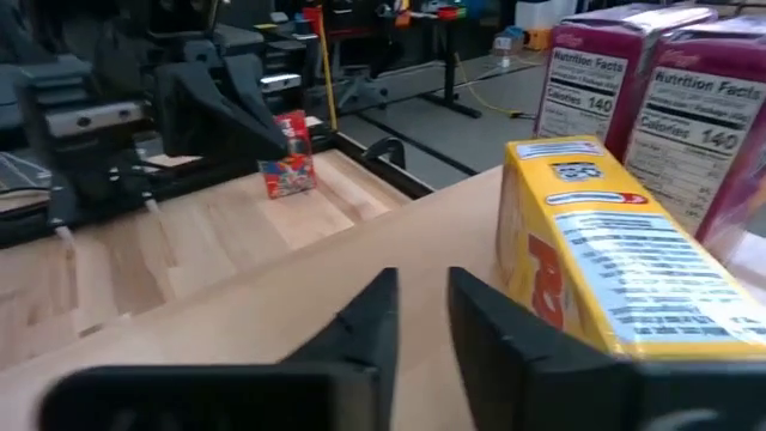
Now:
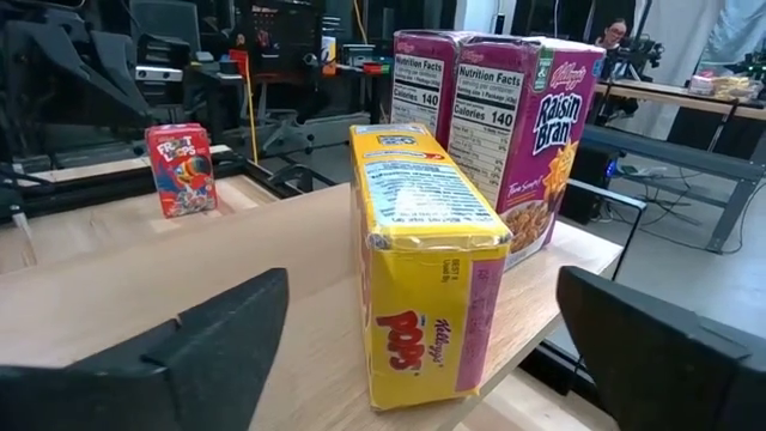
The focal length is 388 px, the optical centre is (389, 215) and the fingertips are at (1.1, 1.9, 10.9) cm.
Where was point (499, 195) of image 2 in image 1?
[700, 230]
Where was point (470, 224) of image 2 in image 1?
[742, 340]
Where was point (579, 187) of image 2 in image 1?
out of view
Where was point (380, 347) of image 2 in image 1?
out of view
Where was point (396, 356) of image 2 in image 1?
out of view
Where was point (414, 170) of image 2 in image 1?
[624, 230]
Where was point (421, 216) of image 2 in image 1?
[670, 323]
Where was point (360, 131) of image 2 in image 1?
[524, 153]
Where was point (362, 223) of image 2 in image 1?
[578, 311]
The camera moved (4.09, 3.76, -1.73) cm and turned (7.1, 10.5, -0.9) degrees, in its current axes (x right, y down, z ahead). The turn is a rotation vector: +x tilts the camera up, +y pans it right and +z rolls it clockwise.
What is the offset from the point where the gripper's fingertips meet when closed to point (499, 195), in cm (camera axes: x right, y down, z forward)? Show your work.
In image 1: (700, 230)
Lens distortion: small
Corrected for the turn = (700, 230) rotated by (-7.1, -10.5, 0.9) degrees = (599, 278)
Disparity in x = 599 - 499 = 100 px
Pixels from centre = 599 - 389 = 210 px
Depth = (focal length * move right - pixels from centre * move ahead) / disparity = (388 * 4.09 - 210 * (-1.73)) / 100 = (1586.92 - (-363.3)) / 100 = 1950.22 / 100 = 19.5 cm
Right of the camera = (x - centre x) * depth / focal length = (499 - 389) * 19.5 / 388 = 5.5 cm
Down from the camera = (y - centre y) * depth / focal length = (195 - 215) * 19.5 / 388 = -1.0 cm
From the fingertips = (right, down, depth) - fingertips = (5.5, -1.0, 19.5) - (1.1, 1.9, 10.9) = (4.4, -2.9, 8.6) cm
Between the fingers? no
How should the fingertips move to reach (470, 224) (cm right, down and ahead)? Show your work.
In image 1: (742, 340)
Lens distortion: small
Corrected for the turn = (742, 340) rotated by (-7.1, -10.5, 0.9) degrees = (640, 379)
Disparity in x = 640 - 470 = 170 px
Pixels from centre = 640 - 389 = 251 px
Depth = (focal length * move right - pixels from centre * move ahead) / disparity = (388 * 4.09 - 251 * (-1.73)) / 170 = (1586.92 - (-434.23)) / 170 = 2021.15 / 170 = 11.9 cm
Right of the camera = (x - centre x) * depth / focal length = (470 - 389) * 11.9 / 388 = 2.5 cm
Down from the camera = (y - centre y) * depth / focal length = (224 - 215) * 11.9 / 388 = 0.3 cm
From the fingertips = (right, down, depth) - fingertips = (2.5, 0.3, 11.9) - (1.1, 1.9, 10.9) = (1.4, -1.6, 1.0) cm
Between the fingers? maybe
